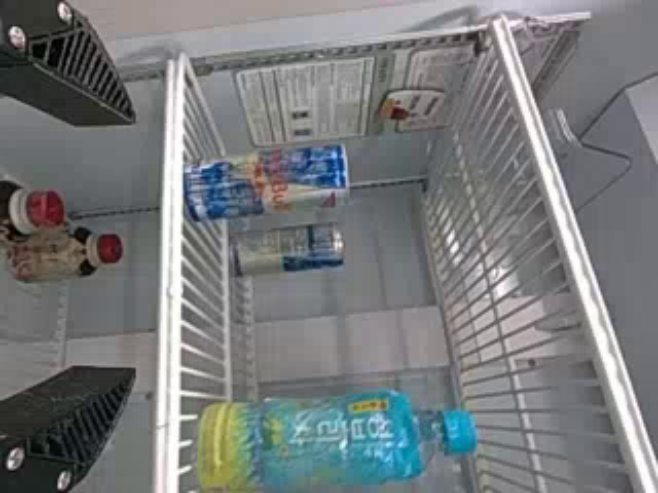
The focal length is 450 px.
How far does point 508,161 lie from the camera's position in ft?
1.30

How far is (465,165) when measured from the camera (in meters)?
0.51

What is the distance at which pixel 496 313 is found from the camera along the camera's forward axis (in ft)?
1.51

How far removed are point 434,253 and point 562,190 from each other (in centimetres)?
33.5

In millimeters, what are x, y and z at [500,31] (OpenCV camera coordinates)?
(143, -180, 382)

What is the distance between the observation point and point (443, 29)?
0.42 m

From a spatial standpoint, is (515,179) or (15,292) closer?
(515,179)

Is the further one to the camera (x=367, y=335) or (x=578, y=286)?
(x=367, y=335)

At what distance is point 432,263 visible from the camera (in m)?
0.67

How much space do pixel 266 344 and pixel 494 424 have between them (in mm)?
303

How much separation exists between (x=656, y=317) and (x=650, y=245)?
0.08m

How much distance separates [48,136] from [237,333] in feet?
1.11

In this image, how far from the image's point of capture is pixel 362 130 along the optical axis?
55.7 centimetres

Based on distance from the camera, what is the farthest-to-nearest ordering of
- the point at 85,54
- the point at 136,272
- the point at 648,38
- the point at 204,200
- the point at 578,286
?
1. the point at 136,272
2. the point at 648,38
3. the point at 204,200
4. the point at 578,286
5. the point at 85,54

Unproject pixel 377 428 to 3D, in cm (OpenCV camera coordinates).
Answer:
(3.4, 13.0, 32.1)

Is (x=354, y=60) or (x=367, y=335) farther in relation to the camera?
(x=367, y=335)

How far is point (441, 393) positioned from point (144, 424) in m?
0.41

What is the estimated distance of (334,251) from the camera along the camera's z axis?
50.2cm

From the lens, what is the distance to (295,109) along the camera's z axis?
50.5 centimetres

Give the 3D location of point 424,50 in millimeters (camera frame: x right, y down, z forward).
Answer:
(92, -192, 443)

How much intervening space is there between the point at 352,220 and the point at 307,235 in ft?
0.70

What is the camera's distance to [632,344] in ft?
1.86

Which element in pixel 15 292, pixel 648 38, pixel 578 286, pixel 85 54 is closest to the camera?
pixel 85 54
